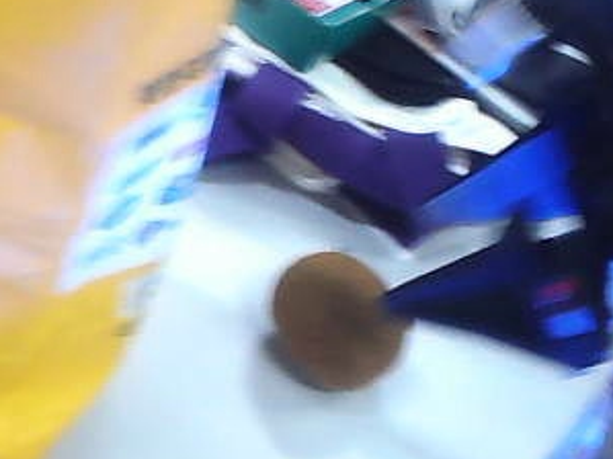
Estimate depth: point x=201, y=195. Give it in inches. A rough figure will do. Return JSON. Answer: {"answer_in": 21}
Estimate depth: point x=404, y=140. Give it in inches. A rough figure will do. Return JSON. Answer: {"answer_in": 21}
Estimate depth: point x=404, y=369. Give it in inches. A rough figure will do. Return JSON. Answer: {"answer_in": 19}
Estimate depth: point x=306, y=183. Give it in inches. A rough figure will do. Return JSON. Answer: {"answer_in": 22}
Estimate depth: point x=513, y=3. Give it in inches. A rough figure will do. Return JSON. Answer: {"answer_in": 14}
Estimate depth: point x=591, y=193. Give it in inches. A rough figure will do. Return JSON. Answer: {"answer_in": 14}
